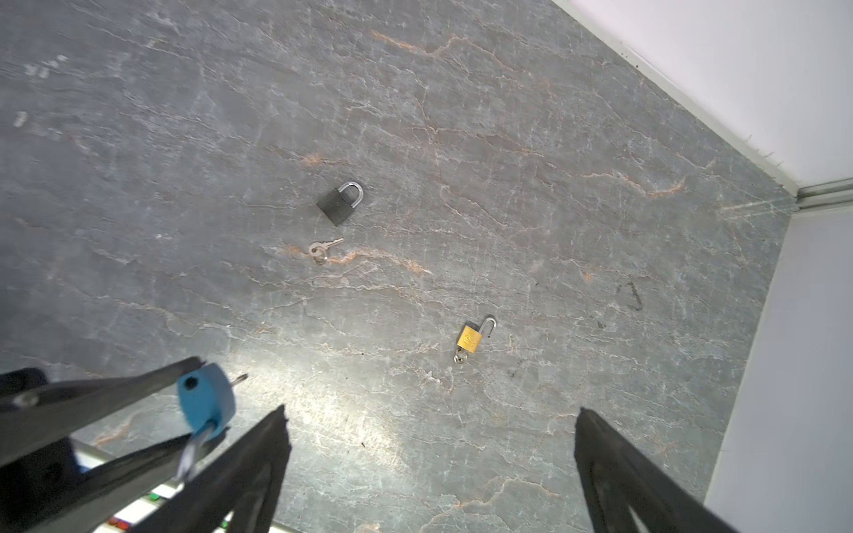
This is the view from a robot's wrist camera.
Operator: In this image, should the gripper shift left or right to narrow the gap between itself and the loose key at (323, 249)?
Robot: Left.
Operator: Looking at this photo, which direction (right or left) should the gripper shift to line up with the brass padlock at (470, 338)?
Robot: Right.
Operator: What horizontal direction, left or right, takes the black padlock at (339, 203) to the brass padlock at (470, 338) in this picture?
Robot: Right.
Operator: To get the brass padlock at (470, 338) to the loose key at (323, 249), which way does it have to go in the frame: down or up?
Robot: Up.
